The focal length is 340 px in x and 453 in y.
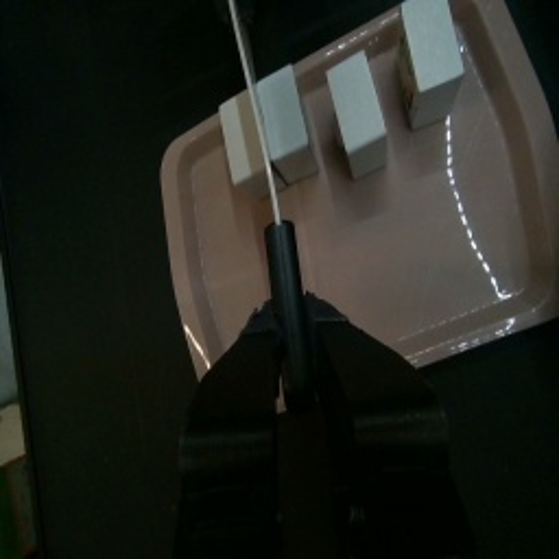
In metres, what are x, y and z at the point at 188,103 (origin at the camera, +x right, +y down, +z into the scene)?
(-0.061, -0.086, 0.225)

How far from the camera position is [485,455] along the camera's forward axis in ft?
0.549

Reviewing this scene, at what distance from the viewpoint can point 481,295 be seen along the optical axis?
0.168 metres

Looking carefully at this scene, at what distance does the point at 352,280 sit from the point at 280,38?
12.0 cm

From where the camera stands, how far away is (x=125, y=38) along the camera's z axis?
0.243m

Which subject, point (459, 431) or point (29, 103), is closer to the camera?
point (459, 431)

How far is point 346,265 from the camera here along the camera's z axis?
185 mm

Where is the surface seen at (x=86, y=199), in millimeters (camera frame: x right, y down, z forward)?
(-140, -42, 244)

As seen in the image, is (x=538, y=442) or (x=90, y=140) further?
(x=90, y=140)

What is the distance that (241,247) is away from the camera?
0.203 metres

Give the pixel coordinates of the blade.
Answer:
(265, 147)

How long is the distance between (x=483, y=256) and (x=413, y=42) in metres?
0.083

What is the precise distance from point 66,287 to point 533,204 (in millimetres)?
288

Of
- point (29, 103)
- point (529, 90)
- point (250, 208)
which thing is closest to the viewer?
point (529, 90)

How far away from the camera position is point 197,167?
21.5cm

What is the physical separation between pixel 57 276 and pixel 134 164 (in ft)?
0.281

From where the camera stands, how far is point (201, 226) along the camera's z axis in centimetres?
21.3

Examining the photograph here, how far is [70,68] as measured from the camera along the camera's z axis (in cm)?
25.4
